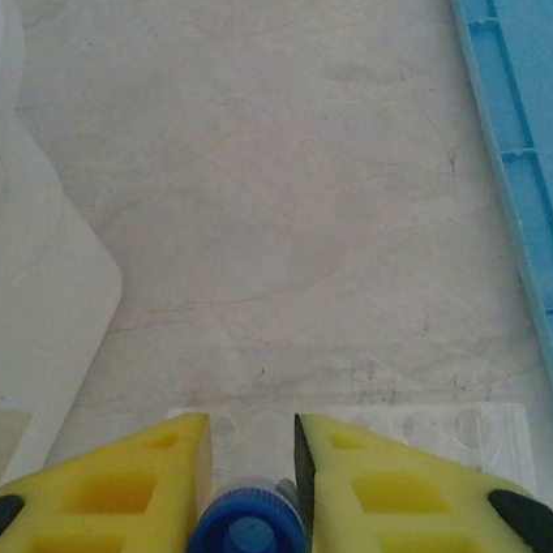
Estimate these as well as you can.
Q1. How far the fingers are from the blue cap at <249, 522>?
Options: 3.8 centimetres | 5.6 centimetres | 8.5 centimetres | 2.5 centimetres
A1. 2.5 centimetres

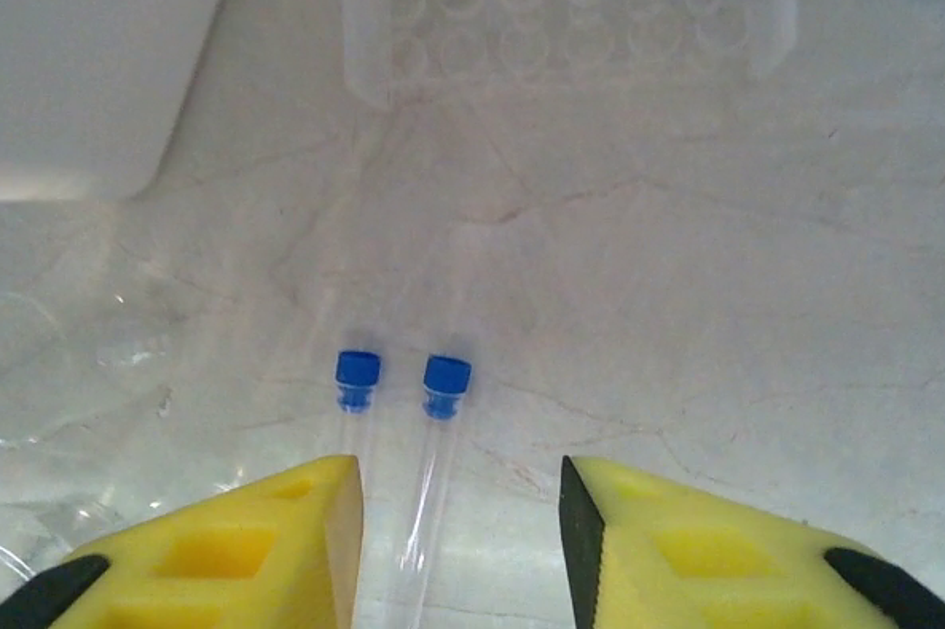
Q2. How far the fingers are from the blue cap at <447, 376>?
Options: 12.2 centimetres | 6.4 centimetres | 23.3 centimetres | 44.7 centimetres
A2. 12.2 centimetres

